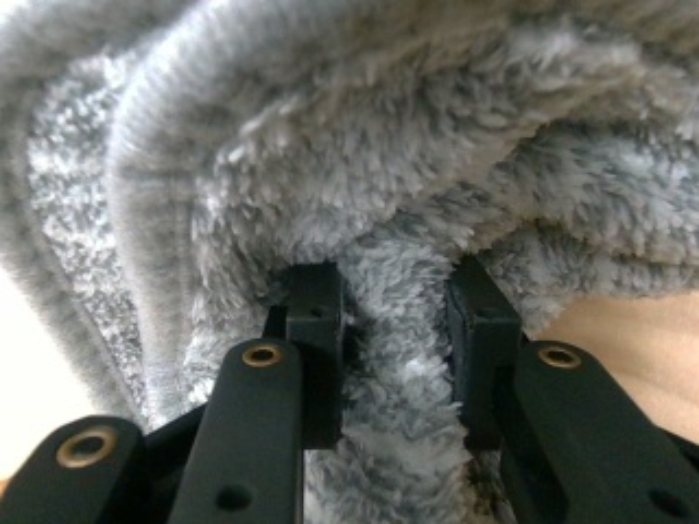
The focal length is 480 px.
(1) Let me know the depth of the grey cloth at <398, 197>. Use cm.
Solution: 8.2 cm
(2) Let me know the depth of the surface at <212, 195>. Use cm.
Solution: 7.9 cm
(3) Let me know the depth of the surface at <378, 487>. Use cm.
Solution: 8.0 cm
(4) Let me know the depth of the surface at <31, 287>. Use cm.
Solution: 9.7 cm
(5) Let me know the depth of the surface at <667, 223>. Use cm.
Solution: 8.1 cm
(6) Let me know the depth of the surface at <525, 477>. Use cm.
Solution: 6.4 cm
